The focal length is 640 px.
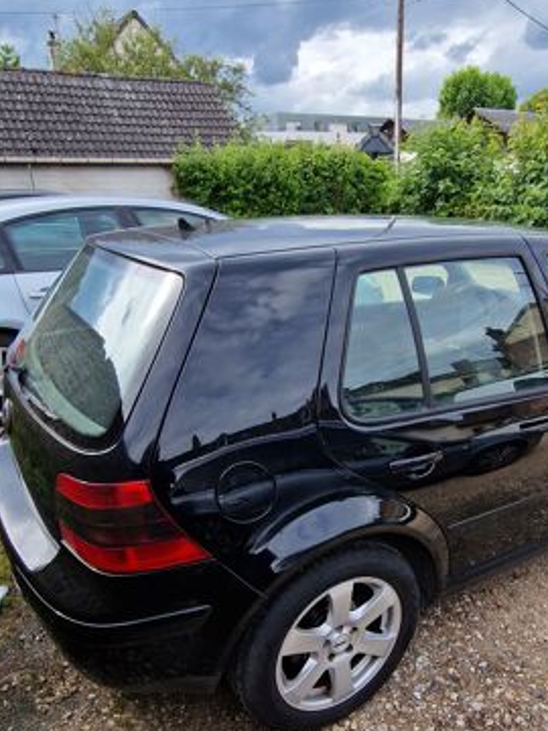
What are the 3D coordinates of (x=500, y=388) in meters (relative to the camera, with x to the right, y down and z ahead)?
(0.87, 0.09, 2.38)

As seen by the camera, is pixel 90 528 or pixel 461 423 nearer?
pixel 90 528

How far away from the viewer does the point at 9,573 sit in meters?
3.13

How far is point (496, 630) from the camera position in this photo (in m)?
2.61

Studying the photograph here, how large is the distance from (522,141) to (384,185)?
13.7 feet

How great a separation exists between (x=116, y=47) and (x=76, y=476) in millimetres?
39340

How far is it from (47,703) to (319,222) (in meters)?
2.13

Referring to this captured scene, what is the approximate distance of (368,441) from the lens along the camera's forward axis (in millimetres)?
2050

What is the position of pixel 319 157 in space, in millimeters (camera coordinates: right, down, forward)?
(1097, -4604, 15004)

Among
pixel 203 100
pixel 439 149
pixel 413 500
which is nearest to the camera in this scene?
pixel 413 500

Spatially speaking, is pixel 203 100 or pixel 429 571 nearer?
pixel 429 571

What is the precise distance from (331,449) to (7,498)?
1.27 metres

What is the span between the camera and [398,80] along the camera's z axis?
2123cm

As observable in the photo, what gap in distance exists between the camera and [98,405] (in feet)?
6.36

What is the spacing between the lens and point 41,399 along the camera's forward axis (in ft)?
7.53

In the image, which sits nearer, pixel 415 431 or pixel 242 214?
pixel 415 431

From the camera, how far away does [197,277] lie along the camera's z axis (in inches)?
75.9

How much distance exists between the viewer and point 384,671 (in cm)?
226

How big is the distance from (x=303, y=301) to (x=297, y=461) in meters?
0.50

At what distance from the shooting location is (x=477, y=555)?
2461 mm

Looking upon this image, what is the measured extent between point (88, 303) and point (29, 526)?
0.80 m

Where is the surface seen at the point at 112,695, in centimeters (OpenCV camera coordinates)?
(-63, 129, 242)

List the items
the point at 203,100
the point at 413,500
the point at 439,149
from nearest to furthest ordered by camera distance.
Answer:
the point at 413,500 < the point at 439,149 < the point at 203,100
